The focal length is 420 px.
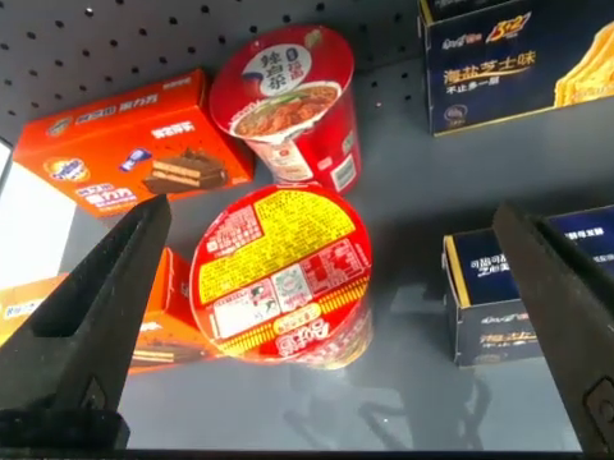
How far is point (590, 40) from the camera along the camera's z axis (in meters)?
0.279

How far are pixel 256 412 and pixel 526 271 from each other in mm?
228

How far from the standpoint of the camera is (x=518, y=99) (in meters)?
0.321

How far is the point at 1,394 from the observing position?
6.4 centimetres

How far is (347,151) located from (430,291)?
0.116 m

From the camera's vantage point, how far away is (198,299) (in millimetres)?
211

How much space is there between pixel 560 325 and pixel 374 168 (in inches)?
10.75

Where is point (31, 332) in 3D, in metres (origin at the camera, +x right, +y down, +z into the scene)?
(-0.050, 0.019, 0.075)

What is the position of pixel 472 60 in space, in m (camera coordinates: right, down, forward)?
(0.113, -0.116, 0.290)

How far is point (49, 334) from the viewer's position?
0.249ft

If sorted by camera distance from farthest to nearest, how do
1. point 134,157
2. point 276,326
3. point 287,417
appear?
point 134,157 > point 287,417 > point 276,326

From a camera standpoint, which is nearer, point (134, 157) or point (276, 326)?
point (276, 326)

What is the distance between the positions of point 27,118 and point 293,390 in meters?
0.322

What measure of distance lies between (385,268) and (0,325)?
25.1 centimetres

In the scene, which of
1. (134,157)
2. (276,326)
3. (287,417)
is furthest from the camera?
(134,157)

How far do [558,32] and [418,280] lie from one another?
0.184m

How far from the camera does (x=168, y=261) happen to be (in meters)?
0.240

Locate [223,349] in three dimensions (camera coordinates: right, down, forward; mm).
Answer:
(-39, 56, 194)

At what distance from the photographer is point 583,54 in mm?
289

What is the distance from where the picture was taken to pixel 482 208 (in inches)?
12.24

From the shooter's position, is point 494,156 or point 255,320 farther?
point 494,156

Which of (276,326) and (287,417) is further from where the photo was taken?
(287,417)

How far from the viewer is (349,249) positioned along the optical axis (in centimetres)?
20.0
